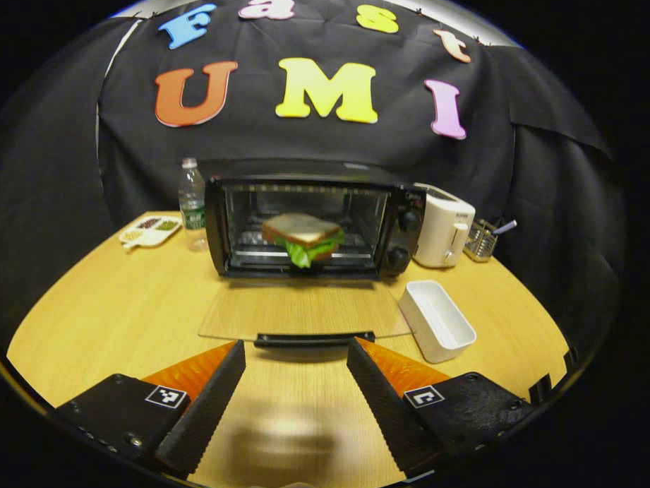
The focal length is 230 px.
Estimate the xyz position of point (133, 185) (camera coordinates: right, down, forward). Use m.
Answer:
(-0.648, -0.239, 0.540)

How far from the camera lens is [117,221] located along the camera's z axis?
571 mm

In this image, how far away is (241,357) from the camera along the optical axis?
124 mm

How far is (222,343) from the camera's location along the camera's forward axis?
0.229 m

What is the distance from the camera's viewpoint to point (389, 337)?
27.1 centimetres

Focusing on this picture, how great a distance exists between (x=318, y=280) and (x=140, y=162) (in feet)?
2.360

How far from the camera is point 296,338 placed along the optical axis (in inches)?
8.44

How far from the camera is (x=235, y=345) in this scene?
0.405ft

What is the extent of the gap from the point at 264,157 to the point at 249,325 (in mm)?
546

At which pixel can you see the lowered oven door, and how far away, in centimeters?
[305,311], 30.0 centimeters

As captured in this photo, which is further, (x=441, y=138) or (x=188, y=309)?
(x=441, y=138)

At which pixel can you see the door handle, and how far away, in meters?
[315, 338], 0.218 meters

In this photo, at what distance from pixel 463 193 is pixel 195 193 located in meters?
0.898

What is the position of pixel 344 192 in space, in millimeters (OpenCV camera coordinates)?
(26, -78, 293)

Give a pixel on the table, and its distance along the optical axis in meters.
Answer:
(133, 314), 0.224 meters

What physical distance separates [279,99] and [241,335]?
27.30 inches

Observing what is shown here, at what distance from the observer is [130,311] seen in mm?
227

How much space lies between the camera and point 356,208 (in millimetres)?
449
